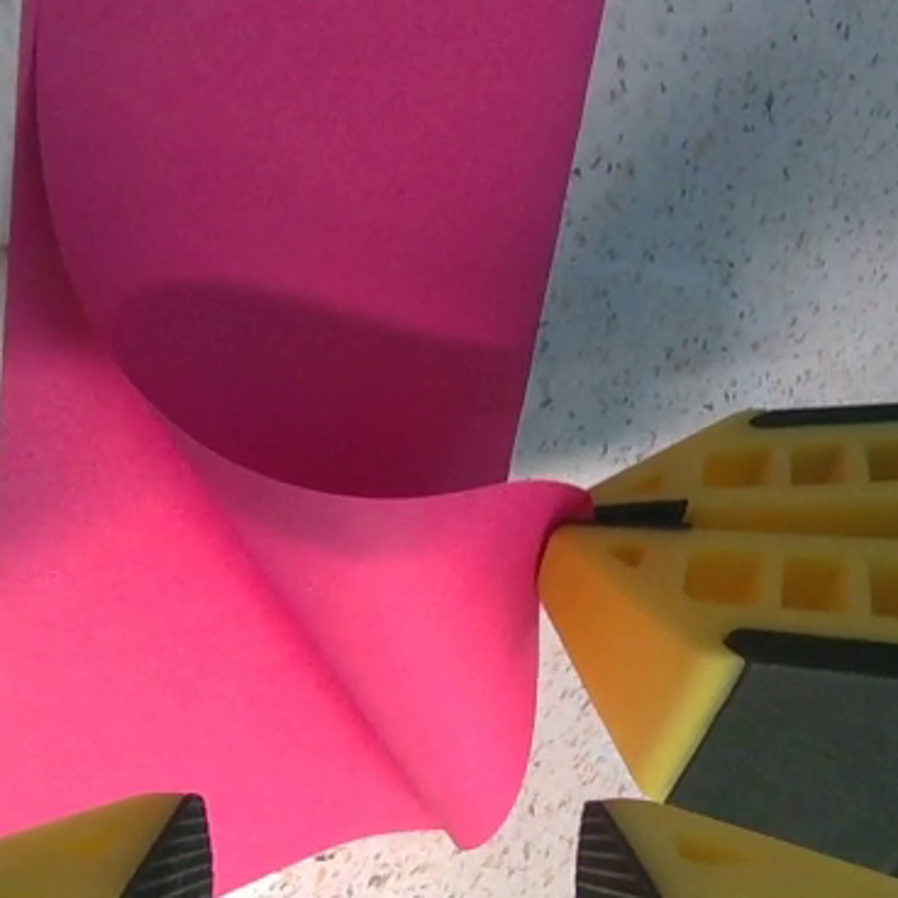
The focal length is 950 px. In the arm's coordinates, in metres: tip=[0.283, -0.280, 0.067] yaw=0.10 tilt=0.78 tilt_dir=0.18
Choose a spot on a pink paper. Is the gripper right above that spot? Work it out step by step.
Pink paper: pixel (296, 120)
Spot straight below the gripper: (106, 620)
Offset right in the picture: about 0.035 m
Offset up in the picture: about 0.064 m
Picture right, in the arm's axes = (cos(yaw), sin(yaw)) = (cos(0.10), sin(0.10)) = (0.995, 0.100)
Picture up, in the arm's axes = (-sin(yaw), cos(yaw)) = (-0.100, 0.995)
Move = offset right * picture right + offset up * picture up = 0.035 * (0.995, 0.100) + 0.064 * (-0.100, 0.995) = (0.028, 0.067) m
Target = tip + move = (0.283, -0.280) + (0.028, 0.067) = (0.311, -0.213) m
Length of the move = sqrt(0.028^2 + 0.067^2) = 0.073 m
Lined up (within 0.02 m)? 0.073 >= 0.02, so no
